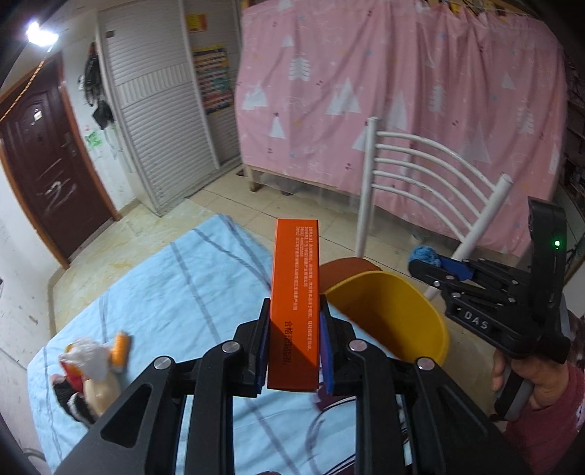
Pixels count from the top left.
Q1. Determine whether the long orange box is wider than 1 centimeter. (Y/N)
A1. Y

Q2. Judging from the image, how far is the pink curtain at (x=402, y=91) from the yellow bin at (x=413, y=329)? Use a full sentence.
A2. The distance from the pink curtain to the yellow bin is 104.7 centimeters.

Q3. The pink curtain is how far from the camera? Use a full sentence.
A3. Seen from the camera, the pink curtain lies at a depth of 79.2 centimeters.

